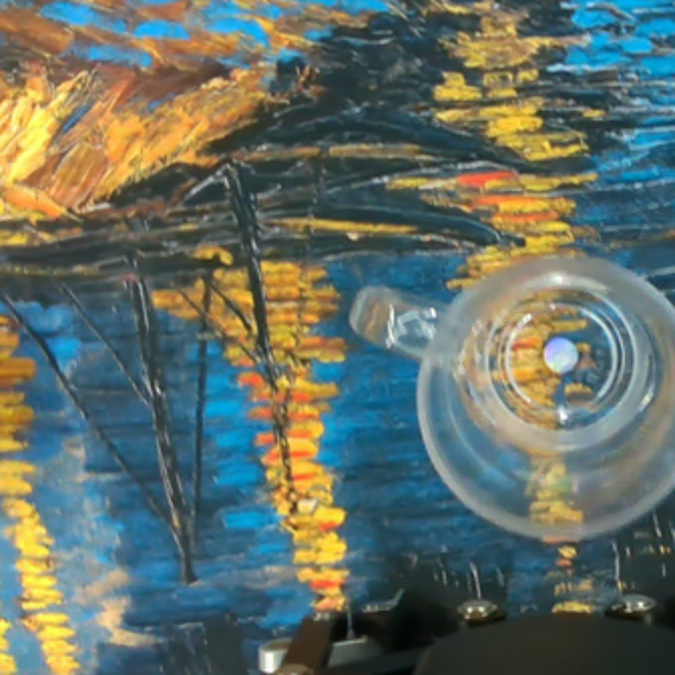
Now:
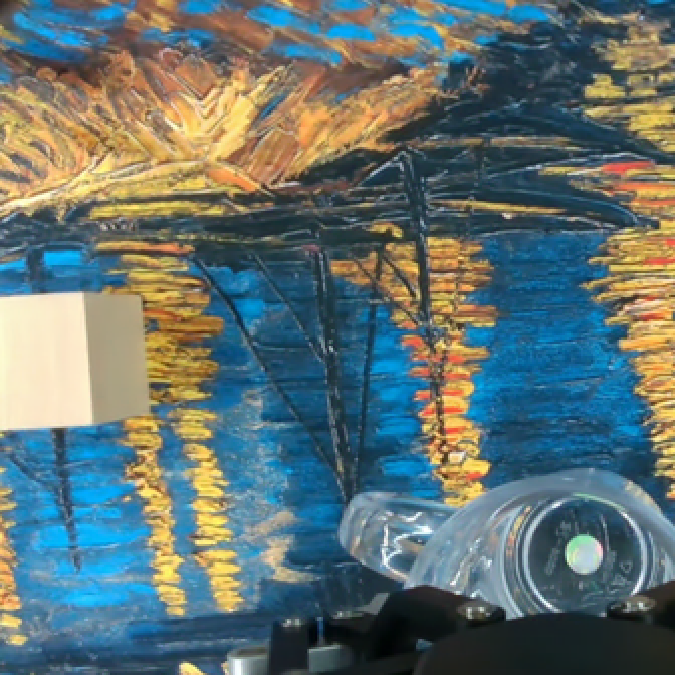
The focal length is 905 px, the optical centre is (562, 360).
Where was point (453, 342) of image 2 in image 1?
[297, 379]
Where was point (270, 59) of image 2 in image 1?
[70, 63]
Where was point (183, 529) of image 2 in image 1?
[8, 591]
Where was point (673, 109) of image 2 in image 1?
[537, 112]
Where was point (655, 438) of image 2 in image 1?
[529, 480]
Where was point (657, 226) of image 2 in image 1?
[523, 243]
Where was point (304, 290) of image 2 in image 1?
[123, 325]
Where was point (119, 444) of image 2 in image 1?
out of view
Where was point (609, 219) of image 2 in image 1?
[469, 238]
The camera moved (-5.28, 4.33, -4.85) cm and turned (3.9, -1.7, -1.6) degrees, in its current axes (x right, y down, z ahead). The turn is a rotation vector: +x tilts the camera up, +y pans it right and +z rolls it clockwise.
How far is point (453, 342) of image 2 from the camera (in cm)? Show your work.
Match in image 1: (297, 379)
Lens distortion: small
Without the rotation = (297, 379) rotated by (-3.9, 1.7, 1.6) degrees = (324, 433)
Parallax in x = 324 - 453 = -129 px
Pixels from centre = 324 - 562 = -238 px
Depth = (focal length × move right - pixels from centre × move ahead) / parallax = (905 × (-5.28) - (-238) × (-4.85)) / (-129) = (-4778.4 - 1154.3) / (-129) = -5932.7 / (-129) = 46.0 cm
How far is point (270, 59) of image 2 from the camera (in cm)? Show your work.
Match in image 1: (70, 63)
Lens distortion: small
Without the rotation = (70, 63) rotated by (-3.9, 1.7, 1.6) degrees = (121, 121)
Parallax in x = 121 - 270 = -149 px
Pixels from centre = 121 - 562 = -441 px
Depth = (focal length × move right - pixels from centre × move ahead) / parallax = (905 × (-5.28) - (-441) × (-4.85)) / (-149) = (-4778.4 - 2138.85) / (-149) = -6917.25 / (-149) = 46.4 cm
